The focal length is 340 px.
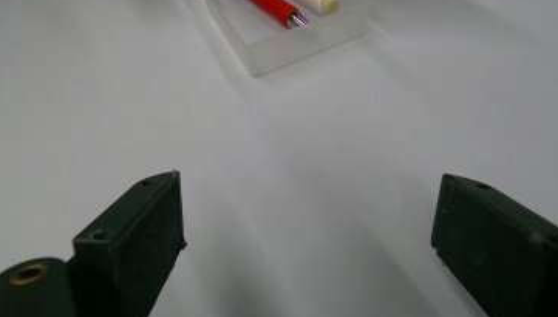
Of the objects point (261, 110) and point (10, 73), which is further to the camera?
point (10, 73)

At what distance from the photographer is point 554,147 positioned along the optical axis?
5.23 inches

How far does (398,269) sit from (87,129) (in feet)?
0.502

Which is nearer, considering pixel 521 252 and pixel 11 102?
pixel 521 252

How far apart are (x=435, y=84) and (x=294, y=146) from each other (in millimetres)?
73

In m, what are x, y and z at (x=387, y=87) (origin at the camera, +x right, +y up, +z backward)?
(0.051, 0.034, -0.160)

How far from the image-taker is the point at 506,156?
0.436 feet

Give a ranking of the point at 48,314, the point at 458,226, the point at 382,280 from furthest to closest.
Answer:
the point at 382,280
the point at 458,226
the point at 48,314

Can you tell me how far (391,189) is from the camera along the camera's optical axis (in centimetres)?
13.0

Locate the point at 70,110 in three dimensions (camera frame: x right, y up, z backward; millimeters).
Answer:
(-108, 25, -173)

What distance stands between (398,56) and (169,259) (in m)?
0.145

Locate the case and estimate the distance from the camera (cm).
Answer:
(296, 39), 16.7 cm

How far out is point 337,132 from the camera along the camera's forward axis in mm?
147

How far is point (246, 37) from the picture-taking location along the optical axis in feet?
0.624

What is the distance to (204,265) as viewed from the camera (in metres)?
0.120

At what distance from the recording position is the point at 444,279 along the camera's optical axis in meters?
0.109

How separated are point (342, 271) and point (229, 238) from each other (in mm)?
42

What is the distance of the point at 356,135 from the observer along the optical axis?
0.478 ft
